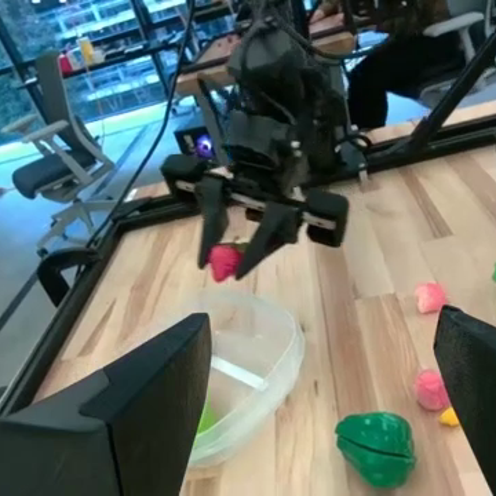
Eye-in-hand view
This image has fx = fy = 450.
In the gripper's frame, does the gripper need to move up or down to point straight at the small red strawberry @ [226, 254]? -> down
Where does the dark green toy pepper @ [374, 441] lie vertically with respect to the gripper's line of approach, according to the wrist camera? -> 6.5 inches down
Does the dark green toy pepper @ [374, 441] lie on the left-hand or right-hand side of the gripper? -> right
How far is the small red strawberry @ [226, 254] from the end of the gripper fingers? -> 11.6 inches
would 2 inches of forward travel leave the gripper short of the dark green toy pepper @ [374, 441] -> yes
